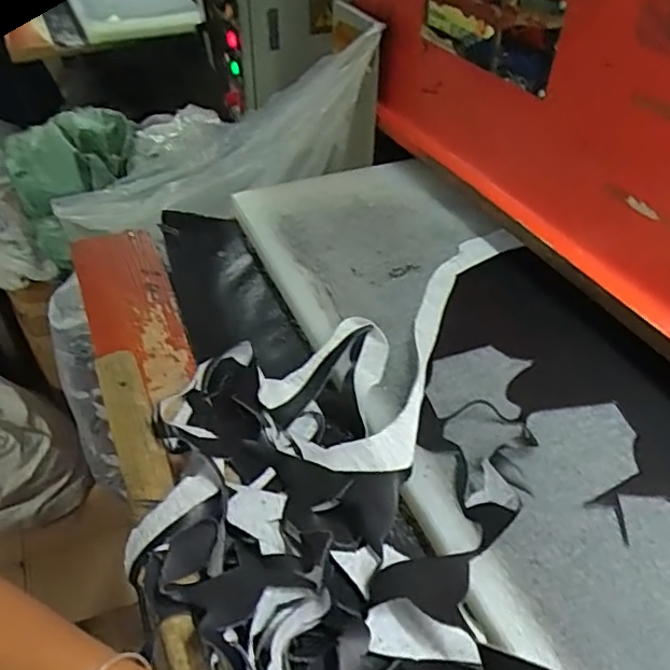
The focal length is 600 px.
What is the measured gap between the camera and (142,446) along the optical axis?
1.807ft

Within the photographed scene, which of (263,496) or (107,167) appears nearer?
(263,496)

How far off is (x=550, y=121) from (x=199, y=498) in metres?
0.57

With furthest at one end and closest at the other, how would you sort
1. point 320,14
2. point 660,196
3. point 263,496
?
point 320,14 > point 660,196 > point 263,496

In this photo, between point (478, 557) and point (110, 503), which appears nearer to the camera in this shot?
point (478, 557)

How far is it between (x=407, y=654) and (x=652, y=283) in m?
0.49

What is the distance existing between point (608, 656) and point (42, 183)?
1290 millimetres

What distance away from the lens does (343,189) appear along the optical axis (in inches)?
36.42

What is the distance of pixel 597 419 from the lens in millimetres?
608

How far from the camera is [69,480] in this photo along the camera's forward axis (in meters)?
1.54

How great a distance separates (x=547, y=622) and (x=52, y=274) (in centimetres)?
119.5

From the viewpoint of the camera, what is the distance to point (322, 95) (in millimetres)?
900

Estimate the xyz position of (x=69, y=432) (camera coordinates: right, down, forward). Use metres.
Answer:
(-0.666, 0.244, 1.516)

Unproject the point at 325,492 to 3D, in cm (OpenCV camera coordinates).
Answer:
(-0.8, 14.0, 53.6)

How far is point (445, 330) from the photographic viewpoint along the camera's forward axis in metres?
0.70

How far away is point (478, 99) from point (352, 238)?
254mm

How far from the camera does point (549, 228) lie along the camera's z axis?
30.17 inches

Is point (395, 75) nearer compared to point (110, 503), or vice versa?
point (395, 75)

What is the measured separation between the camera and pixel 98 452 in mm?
1190

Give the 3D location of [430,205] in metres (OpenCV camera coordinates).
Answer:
(0.138, -0.187, 0.873)

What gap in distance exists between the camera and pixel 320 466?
557mm

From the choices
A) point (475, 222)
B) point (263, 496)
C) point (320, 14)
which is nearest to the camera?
point (263, 496)

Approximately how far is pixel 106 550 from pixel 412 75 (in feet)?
4.66
